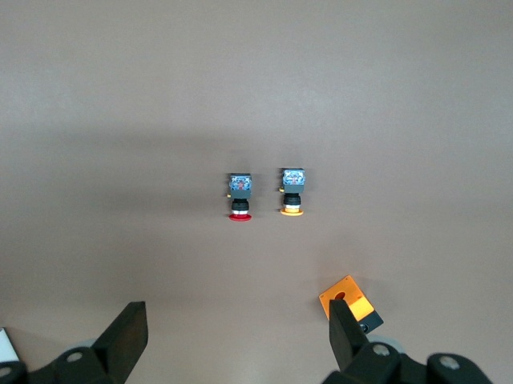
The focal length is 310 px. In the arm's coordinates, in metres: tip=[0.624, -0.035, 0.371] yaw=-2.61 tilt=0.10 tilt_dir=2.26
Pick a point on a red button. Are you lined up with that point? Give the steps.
Red button: at (240, 197)
Going straight down, the gripper lands at: (246, 184)
Gap right in the picture ≈ -0.010 m
Gap up in the picture ≈ -0.021 m
Picture right, in the arm's axes = (cos(yaw), sin(yaw)) = (cos(-2.61), sin(-2.61)) = (-0.862, -0.507)
Picture up, in the arm's axes = (-sin(yaw), cos(yaw)) = (0.507, -0.862)
Move = gap right × picture right + gap up × picture up = -0.010 × (-0.862, -0.507) + (-0.021) × (0.507, -0.862) = (-0.002, 0.023) m
Target = tip + move = (0.624, -0.035) + (-0.002, 0.023) = (0.622, -0.012) m
Length of the move = √((-0.002)² + 0.023²) = 0.023 m
Lined up (within 0.02 m)? 0.023 ≥ 0.02, so no
